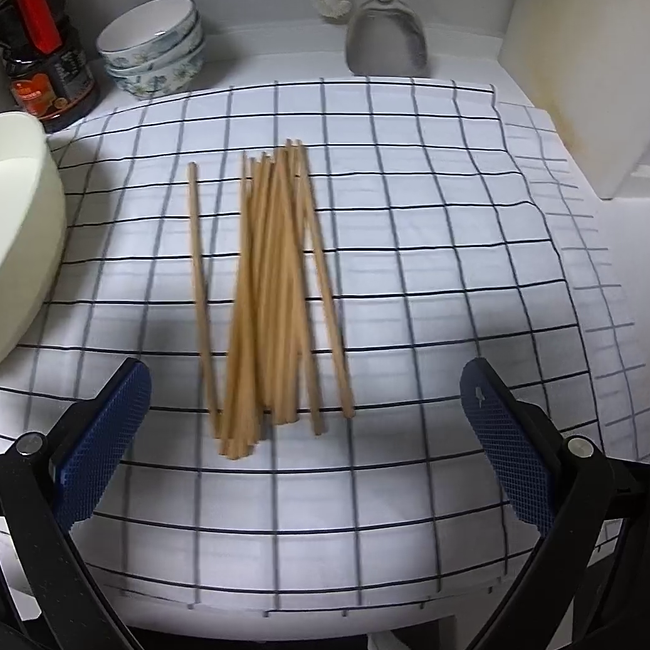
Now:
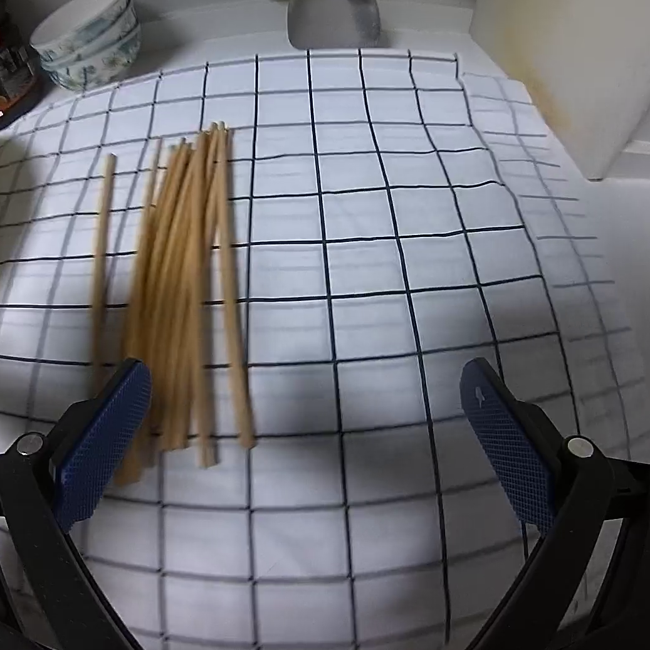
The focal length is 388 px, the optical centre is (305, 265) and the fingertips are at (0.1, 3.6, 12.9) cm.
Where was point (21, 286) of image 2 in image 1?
[112, 283]
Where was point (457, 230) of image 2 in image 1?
[499, 242]
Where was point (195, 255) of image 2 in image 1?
[293, 258]
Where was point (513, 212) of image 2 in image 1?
[542, 227]
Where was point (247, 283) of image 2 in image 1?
[338, 283]
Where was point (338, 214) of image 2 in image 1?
[406, 226]
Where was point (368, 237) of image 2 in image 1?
[431, 246]
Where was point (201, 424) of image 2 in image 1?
[311, 400]
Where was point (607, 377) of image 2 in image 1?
[616, 361]
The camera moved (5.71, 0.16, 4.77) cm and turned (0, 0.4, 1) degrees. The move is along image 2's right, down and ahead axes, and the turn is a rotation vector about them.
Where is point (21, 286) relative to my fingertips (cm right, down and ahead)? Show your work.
In image 1: (112, 283)
Lens distortion: too large to triangulate
Estimated depth: about 23.1 cm
Right of the camera: about -21.2 cm
Down from the camera: about 1.6 cm
From the fingertips = (right, down, depth) - fingertips = (-21.2, 1.6, 23.1) - (0.1, 3.6, 12.9) = (-21.3, -2.0, 10.2) cm
Would the fingertips close on that exact spot? no
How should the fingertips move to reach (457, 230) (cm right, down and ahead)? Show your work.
In image 1: (499, 242)
Lens distortion: too large to triangulate
Estimated depth: about 24.5 cm
Right of the camera: about 10.1 cm
Down from the camera: about -2.3 cm
From the fingertips = (right, down, depth) - fingertips = (10.1, -2.3, 24.5) - (0.1, 3.6, 12.9) = (10.0, -5.9, 11.6) cm
Would the fingertips close on that exact spot? no
